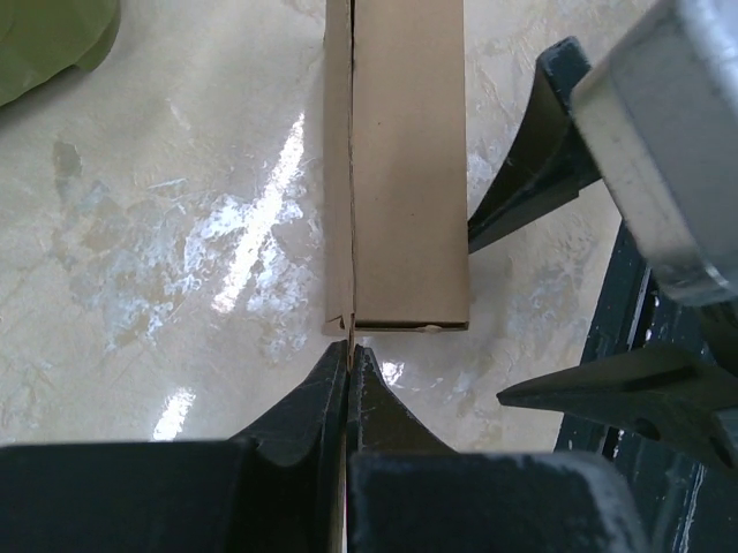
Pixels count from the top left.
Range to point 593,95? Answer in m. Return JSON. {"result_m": 0.071}
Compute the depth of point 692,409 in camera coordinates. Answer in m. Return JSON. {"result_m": 0.118}
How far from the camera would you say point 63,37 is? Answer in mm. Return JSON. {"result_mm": 207}
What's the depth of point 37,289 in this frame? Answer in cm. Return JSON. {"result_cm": 23.3}
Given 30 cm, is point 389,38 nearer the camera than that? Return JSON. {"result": true}
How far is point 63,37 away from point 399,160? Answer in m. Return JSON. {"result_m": 0.170}
